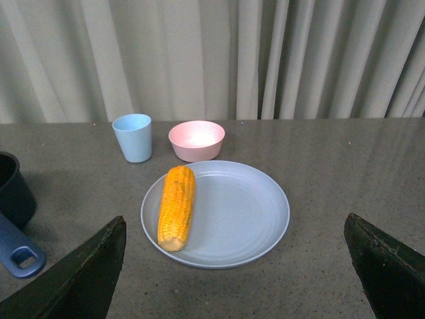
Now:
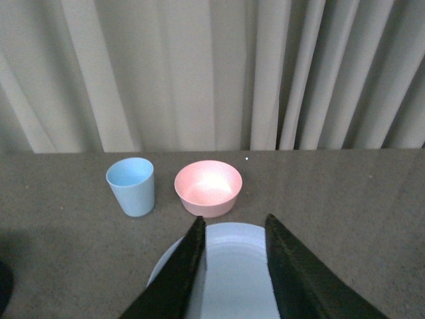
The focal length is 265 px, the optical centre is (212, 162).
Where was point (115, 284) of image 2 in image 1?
[119, 204]
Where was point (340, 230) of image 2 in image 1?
[305, 171]
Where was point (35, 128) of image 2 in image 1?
[49, 99]
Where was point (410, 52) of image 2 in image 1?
[364, 30]
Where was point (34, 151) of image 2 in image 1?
[47, 120]
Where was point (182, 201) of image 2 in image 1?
[174, 147]
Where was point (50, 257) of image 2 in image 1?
[65, 188]
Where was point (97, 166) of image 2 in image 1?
[103, 131]
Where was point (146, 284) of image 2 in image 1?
[142, 203]
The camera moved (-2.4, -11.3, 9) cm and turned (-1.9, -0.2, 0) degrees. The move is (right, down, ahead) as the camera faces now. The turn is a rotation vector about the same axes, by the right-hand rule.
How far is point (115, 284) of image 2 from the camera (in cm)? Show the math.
Same point in image 1: (119, 204)
Lens distortion: small
With the camera's turn undone = (119, 204) rotated by (1.9, 0.2, 0) degrees = (120, 195)
Shift in y = 195 - 284 = -89 px
Pixels from centre = 195 - 162 = 33 px
Depth = (focal length × move down - pixels from centre × move ahead) / shift = (265 × (-11.3) - 33 × 9) / (-89) = (-2994.5 - 297) / (-89) = -3291.5 / (-89) = 37.0 cm
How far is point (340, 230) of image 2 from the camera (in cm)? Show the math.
Same point in image 1: (305, 171)
Lens distortion: small
With the camera's turn undone = (305, 171) rotated by (1.9, 0.2, 0) degrees = (306, 162)
Shift in y = 162 - 230 = -68 px
Pixels from centre = 162 - 162 = 0 px
Depth = (focal length × move down - pixels from centre × move ahead) / shift = (265 × (-11.3) - 0 × 9) / (-68) = (-2994.5 - 0) / (-68) = -2994.5 / (-68) = 44.0 cm
